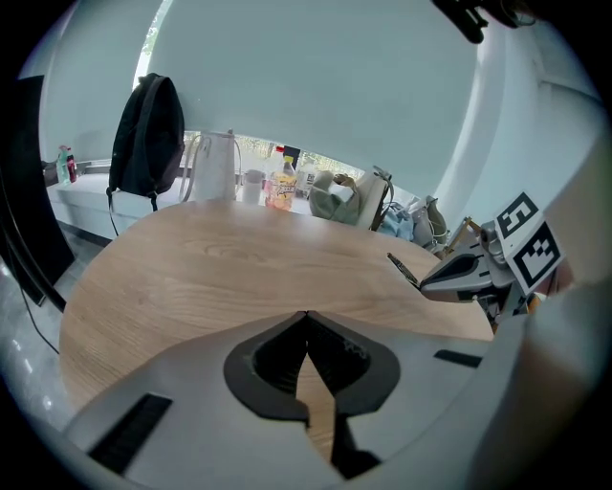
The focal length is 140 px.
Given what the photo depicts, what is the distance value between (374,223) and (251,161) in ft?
1.854

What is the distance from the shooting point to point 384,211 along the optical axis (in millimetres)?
505

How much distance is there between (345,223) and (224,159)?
409 millimetres

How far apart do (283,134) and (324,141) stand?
172 mm

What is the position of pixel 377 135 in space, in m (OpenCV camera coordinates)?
(0.325, -0.485, 0.518)

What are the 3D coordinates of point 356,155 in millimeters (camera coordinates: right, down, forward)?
(231, -395, 570)

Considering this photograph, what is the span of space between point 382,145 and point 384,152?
3.4 cm

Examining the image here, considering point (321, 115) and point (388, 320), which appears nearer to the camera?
point (388, 320)

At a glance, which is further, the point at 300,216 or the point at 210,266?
the point at 300,216

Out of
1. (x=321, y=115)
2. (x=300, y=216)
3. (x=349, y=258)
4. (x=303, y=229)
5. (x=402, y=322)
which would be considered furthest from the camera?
(x=321, y=115)

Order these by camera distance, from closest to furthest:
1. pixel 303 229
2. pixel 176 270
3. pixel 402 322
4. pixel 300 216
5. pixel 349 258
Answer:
1. pixel 176 270
2. pixel 402 322
3. pixel 349 258
4. pixel 303 229
5. pixel 300 216

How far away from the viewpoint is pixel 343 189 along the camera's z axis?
0.497 metres

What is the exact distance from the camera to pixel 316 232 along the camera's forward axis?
13.89 inches

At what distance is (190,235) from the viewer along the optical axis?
0.705 ft

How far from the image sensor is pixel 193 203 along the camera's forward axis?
0.991ft

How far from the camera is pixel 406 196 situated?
27.77 inches

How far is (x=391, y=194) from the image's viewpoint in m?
0.456

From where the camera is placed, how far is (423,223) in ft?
1.947

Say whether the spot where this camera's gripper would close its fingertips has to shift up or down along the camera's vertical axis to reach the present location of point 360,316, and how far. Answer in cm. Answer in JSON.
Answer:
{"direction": "down", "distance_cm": 5.2}

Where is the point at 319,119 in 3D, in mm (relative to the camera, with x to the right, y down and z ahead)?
(61, -501, 474)

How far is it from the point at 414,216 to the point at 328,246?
64.0cm

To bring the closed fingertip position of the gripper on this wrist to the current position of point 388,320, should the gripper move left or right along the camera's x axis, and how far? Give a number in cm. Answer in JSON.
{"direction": "right", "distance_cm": 12.3}

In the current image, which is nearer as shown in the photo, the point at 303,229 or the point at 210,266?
the point at 210,266

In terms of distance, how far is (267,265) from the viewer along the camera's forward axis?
0.219 m

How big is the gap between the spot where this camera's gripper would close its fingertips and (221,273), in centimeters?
14.2

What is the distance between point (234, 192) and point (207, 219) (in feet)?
0.637

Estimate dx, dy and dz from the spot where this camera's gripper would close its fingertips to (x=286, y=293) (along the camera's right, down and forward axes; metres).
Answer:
(-0.033, 0.014, 0.078)
